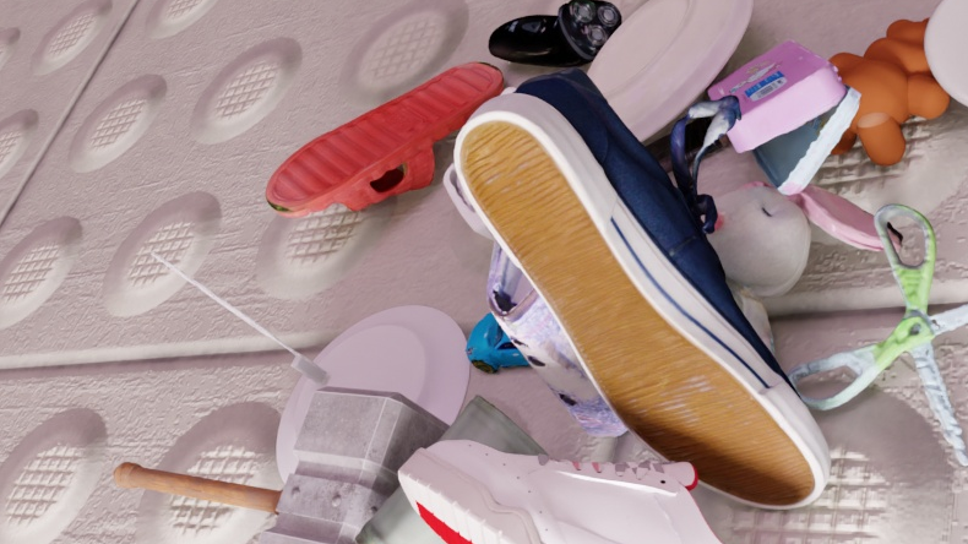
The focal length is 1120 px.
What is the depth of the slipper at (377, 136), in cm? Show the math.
Edges: (270, 206), (504, 86)
Real span across the view: about 24.5 cm
Span in pixels = sqrt((504 - 270)^2 + (206 - 86)^2) = 263 px
Depth = focal length * real span / span in pixels = 1120 * 24.5 / 263 = 104.3 cm
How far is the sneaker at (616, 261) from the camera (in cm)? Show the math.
Edges: (500, 94), (791, 507)
Real span across the view: about 29.3 cm
Span in pixels = sqrt((791 - 500)^2 + (507 - 94)^2) = 505 px
Depth = focal length * real span / span in pixels = 1120 * 29.3 / 505 = 65.0 cm
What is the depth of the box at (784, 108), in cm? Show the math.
Edges: (710, 86), (809, 185)
Real span across the view: about 9.3 cm
Span in pixels = sqrt((809 - 710)^2 + (185 - 86)^2) = 140 px
Depth = focal length * real span / span in pixels = 1120 * 9.3 / 140 = 74.4 cm
